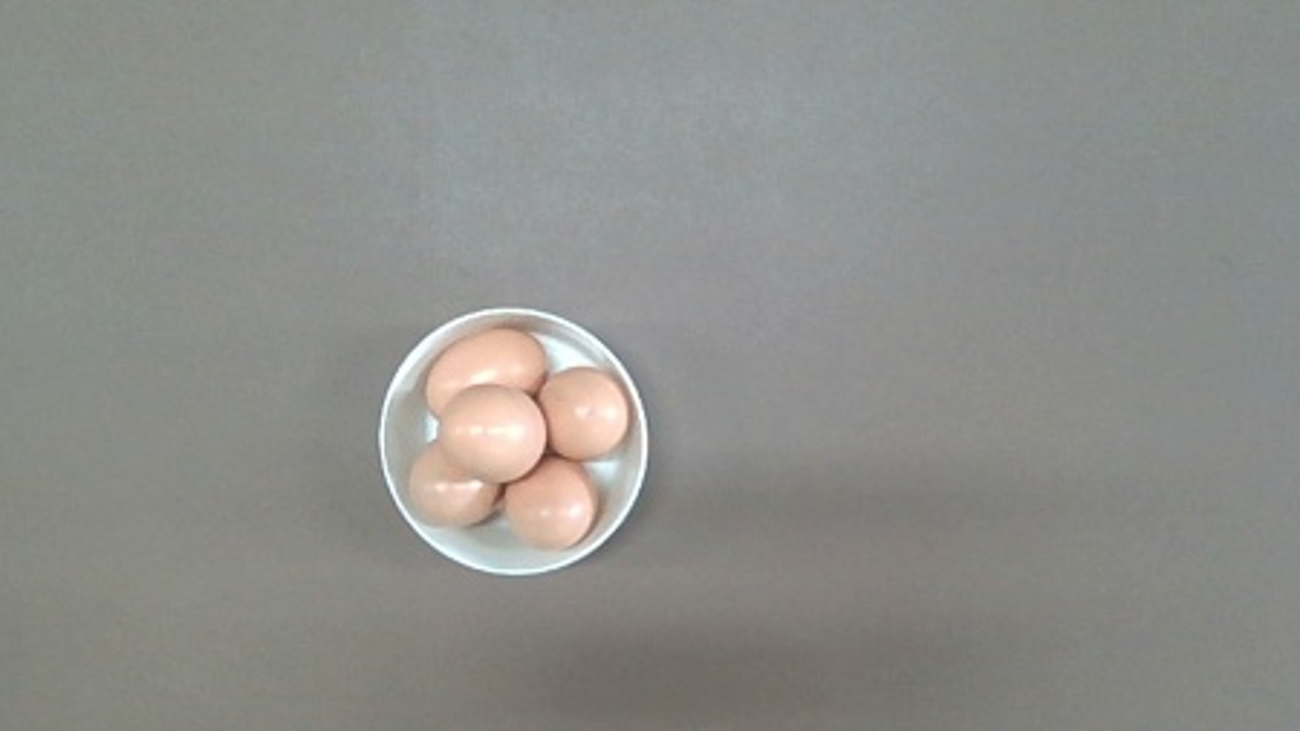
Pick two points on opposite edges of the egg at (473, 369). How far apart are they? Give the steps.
Actual span ≈ 5.4 cm
Opposite edges: (427, 382), (544, 351)
Span in pixels = √((544 − 427)² + (382 − 351)²) = 121 px
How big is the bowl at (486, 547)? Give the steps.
Actual span ≈ 12.0 cm
Opposite edges: (512, 307), (512, 573)
Span in pixels = 573 − 307 = 266 px
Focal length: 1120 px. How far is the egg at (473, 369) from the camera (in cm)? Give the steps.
Distance from the camera = focal length × actual span / span in pixels = 1120 × 5.4 / 121 = 50.0 cm
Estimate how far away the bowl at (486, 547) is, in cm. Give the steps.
Distance from the camera = focal length × actual span / span in pixels = 1120 × 12.0 / 266 = 50.5 cm
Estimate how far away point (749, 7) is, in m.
0.503
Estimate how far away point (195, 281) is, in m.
0.534
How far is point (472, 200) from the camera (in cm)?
52.3
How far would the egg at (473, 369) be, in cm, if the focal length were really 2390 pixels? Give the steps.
Distance from the camera = focal length × actual span / span in pixels = 2390 × 5.4 / 121 = 106.7 cm
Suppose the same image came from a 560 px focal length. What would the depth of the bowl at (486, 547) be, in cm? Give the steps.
Distance from the camera = focal length × actual span / span in pixels = 560 × 12.0 / 266 = 25.3 cm
